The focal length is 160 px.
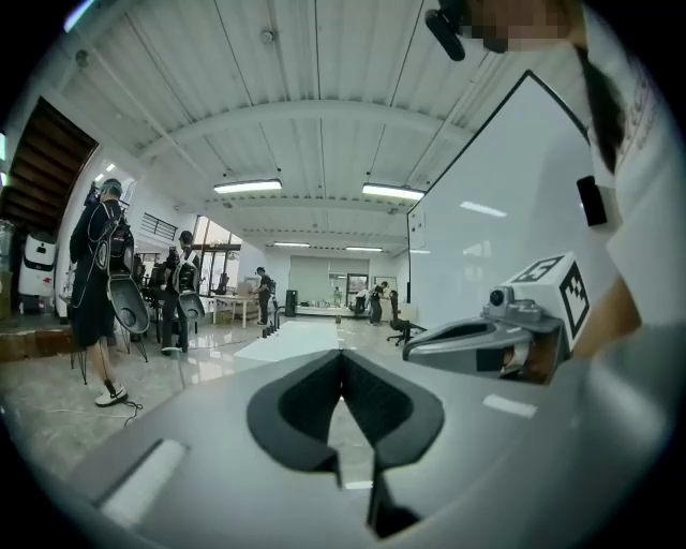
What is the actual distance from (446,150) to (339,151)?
1.345 metres

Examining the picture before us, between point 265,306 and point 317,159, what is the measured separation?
344.1 cm

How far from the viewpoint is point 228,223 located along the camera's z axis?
3.669 metres

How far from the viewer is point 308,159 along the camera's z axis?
6.188 ft

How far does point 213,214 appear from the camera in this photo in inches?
122.21

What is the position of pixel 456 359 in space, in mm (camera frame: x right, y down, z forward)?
(85, 62, 96)

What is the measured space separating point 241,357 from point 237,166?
100.28 inches

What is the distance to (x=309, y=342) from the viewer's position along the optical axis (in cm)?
138.5

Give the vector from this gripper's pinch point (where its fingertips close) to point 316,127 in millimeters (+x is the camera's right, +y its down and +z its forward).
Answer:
(-261, -1679, 1277)

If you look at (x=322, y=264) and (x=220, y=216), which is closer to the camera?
(x=220, y=216)

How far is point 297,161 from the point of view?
6.301 feet

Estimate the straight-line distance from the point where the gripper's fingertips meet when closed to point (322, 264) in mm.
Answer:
4720

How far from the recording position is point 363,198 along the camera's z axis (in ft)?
9.165

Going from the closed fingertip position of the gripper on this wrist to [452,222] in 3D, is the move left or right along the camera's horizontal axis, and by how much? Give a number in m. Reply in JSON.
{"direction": "right", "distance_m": 0.532}

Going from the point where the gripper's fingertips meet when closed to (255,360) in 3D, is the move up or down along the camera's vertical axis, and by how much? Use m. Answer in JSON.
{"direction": "down", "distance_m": 0.475}

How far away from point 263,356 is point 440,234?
4.285 feet

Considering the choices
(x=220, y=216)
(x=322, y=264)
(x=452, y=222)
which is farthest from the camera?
(x=322, y=264)

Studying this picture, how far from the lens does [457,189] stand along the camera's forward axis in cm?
60.6

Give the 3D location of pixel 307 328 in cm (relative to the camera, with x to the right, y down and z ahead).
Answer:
(-40.6, 64.9, 192.5)

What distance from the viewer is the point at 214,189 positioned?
1922 mm

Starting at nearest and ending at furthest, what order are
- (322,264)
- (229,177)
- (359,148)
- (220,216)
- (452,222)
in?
1. (452,222)
2. (359,148)
3. (229,177)
4. (220,216)
5. (322,264)

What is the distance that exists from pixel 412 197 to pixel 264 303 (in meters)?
3.886

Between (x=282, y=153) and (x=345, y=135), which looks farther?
(x=282, y=153)

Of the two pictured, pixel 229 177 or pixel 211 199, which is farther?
pixel 211 199

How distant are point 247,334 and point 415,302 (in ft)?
11.038

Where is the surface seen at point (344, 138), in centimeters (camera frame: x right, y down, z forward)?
(5.3, -159.5, 154.9)

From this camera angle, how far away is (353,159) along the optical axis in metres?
1.870
